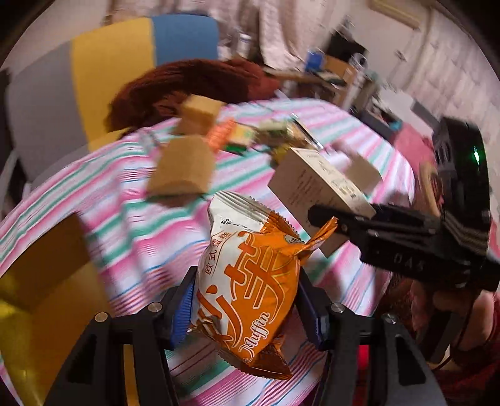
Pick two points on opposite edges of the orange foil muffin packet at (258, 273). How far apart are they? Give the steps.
Physical size ≈ 5.2 cm
Opposite edges: (208, 246), (296, 295)
Size in pixels = √((296 - 208)² + (295 - 246)²) = 101 px
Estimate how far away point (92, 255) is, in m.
0.19
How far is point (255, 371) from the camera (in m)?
0.08
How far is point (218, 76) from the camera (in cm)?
52.2
